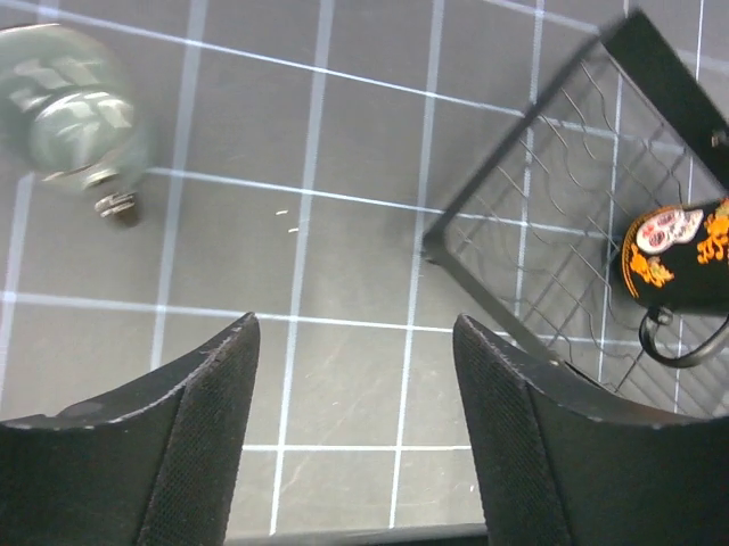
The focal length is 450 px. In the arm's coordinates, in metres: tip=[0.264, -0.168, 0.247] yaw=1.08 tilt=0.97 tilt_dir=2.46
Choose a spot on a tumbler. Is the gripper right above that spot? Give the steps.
Tumbler: pixel (68, 115)
Spot straight below the gripper: (282, 315)
Gap right in the image: about -0.135 m
Gap up in the image: about 0.121 m
Image right, in the arm's axes = (cos(yaw), sin(yaw)) = (cos(1.08), sin(1.08)) = (0.471, 0.882)
Image up, in the arm's axes = (-sin(yaw), cos(yaw)) = (-0.882, 0.471)
Move = gap right * image right + gap up * image up = -0.135 * (0.471, 0.882) + 0.121 * (-0.882, 0.471) = (-0.170, -0.062) m
New position = tip + move = (0.264, -0.168) + (-0.170, -0.062) = (0.094, -0.230) m
Length of the move = sqrt((-0.170)^2 + (-0.062)^2) = 0.181 m
Lined up (within 0.02 m)? 0.181 >= 0.02, so no
